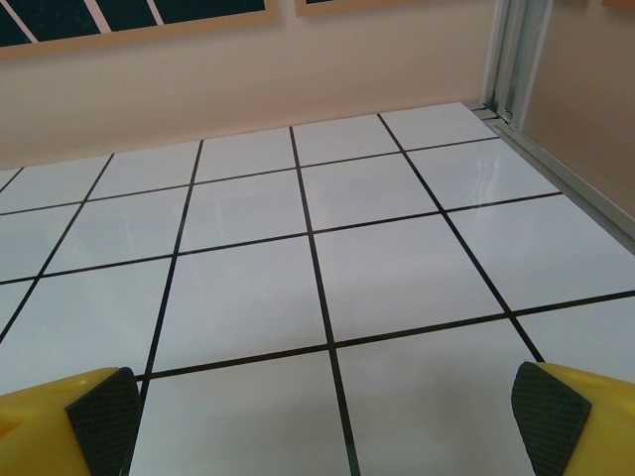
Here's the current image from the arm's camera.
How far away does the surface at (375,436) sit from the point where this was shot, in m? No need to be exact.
0.17 m
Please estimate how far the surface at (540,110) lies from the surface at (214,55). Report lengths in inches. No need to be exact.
14 in
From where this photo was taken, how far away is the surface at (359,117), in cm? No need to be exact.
44 cm
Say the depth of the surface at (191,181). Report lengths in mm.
369 mm
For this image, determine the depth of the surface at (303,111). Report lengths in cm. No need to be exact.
46 cm
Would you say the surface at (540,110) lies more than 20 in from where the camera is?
no
